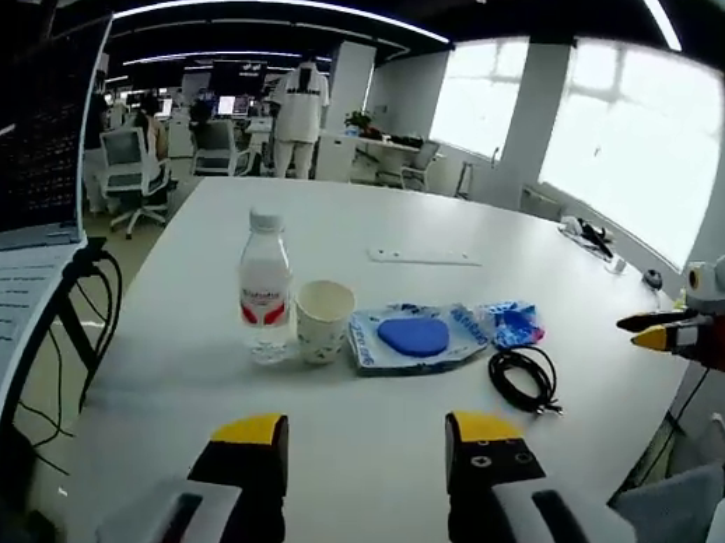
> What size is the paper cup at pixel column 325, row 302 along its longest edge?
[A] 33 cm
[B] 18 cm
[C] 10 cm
C
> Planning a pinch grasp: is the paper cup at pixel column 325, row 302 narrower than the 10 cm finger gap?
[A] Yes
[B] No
A
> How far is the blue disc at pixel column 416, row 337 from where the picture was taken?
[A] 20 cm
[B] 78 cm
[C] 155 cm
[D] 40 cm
D
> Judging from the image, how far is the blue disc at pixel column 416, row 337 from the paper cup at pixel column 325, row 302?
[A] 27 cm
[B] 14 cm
B
